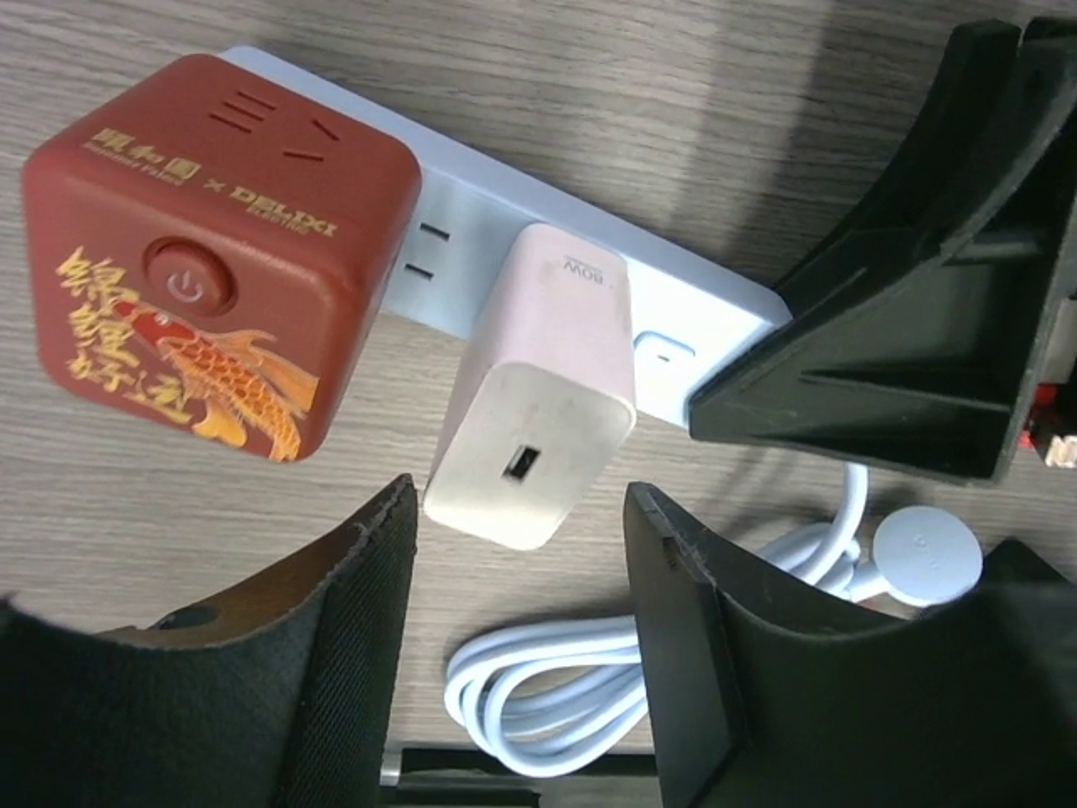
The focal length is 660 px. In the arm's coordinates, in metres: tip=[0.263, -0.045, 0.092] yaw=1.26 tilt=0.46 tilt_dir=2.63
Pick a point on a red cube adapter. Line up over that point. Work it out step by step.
Red cube adapter: at (219, 219)
Going straight down, the gripper lands at: (525, 488)
Offset right in the image ≈ -0.052 m
Offset up in the image ≈ 0.061 m
Image right, in the arm's axes = (cos(yaw), sin(yaw)) = (cos(1.26), sin(1.26)) = (0.306, 0.952)
Image up, in the arm's axes = (-sin(yaw), cos(yaw)) = (-0.952, 0.306)
Move = offset right × image right + offset up × image up = -0.052 × (0.306, 0.952) + 0.061 × (-0.952, 0.306) = (-0.074, -0.031) m
Target = tip + move = (0.263, -0.045) + (-0.074, -0.031) = (0.189, -0.076) m
Distance to move = √((-0.074)² + (-0.031)²) = 0.080 m
Lined up before moving (within 0.02 m)? 0.080 ≥ 0.02, so no
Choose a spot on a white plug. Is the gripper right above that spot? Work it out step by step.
White plug: at (541, 413)
Going straight down, the gripper lands at: (525, 488)
Offset right in the image ≈ 0.002 m
Offset up in the image ≈ 0.023 m
Image right, in the arm's axes = (cos(yaw), sin(yaw)) = (cos(1.26), sin(1.26)) = (0.306, 0.952)
Image up, in the arm's axes = (-sin(yaw), cos(yaw)) = (-0.952, 0.306)
Move = offset right × image right + offset up × image up = 0.002 × (0.306, 0.952) + 0.023 × (-0.952, 0.306) = (-0.021, 0.009) m
Target = tip + move = (0.263, -0.045) + (-0.021, 0.009) = (0.242, -0.036) m
Distance to move = √((-0.021)² + 0.009²) = 0.023 m
Lined up (within 0.02 m)? 0.023 ≥ 0.02, so no
